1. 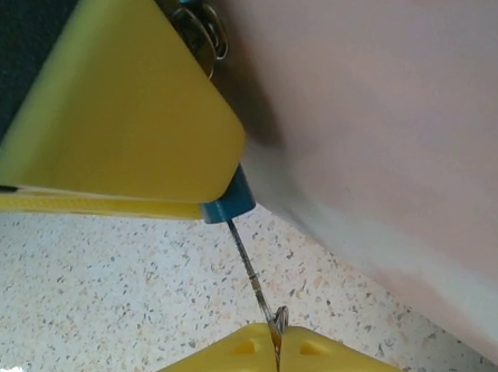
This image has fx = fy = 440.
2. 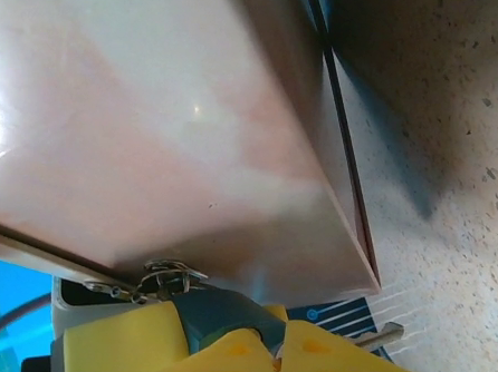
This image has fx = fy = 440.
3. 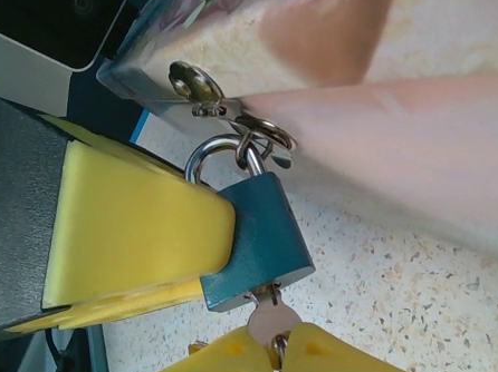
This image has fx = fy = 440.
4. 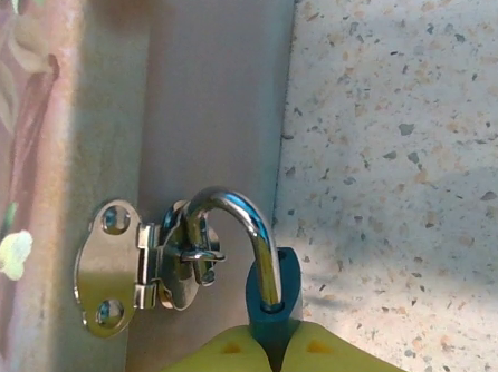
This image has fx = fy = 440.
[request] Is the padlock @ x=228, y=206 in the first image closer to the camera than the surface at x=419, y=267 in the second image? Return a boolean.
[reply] true
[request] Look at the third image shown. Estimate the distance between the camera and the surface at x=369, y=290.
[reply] 18.4 cm
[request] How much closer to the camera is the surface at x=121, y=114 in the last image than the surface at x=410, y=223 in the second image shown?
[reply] 18.9 cm
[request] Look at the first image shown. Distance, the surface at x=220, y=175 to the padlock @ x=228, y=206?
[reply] 0.7 cm
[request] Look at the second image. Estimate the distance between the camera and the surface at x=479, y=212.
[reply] 16.0 cm
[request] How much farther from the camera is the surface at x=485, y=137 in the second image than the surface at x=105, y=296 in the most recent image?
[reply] 6.5 cm
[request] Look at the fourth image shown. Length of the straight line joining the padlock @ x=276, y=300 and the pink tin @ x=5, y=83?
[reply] 6.0 cm
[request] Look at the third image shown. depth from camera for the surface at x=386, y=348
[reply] 16.8 cm
